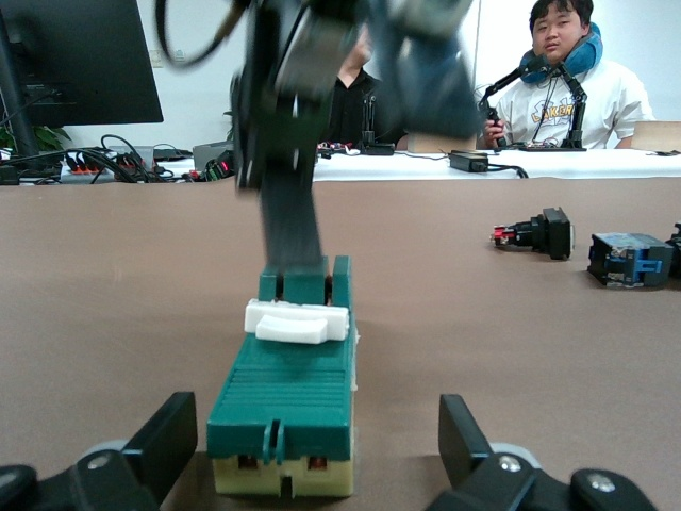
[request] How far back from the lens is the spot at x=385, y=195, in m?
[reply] Maybe 0.599 meters.
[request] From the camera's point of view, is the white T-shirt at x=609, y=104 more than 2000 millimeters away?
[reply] no
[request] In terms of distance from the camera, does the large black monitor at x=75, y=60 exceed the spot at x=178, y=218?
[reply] yes
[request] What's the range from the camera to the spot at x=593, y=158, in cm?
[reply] Maybe 120.8 centimeters.
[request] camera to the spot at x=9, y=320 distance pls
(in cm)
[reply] Close to 24.3 centimeters.
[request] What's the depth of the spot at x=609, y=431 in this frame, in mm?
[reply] Maybe 156 millimeters.
